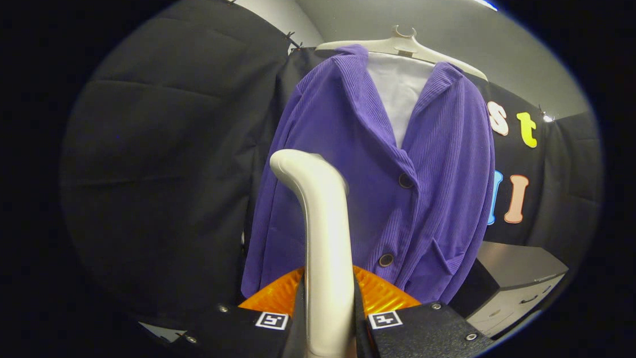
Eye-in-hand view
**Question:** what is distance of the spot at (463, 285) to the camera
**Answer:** 0.253 metres, roughly.

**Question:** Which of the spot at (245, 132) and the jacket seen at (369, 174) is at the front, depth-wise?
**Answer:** the jacket seen at (369, 174)

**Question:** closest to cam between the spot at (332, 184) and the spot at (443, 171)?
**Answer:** The spot at (332, 184) is in front.

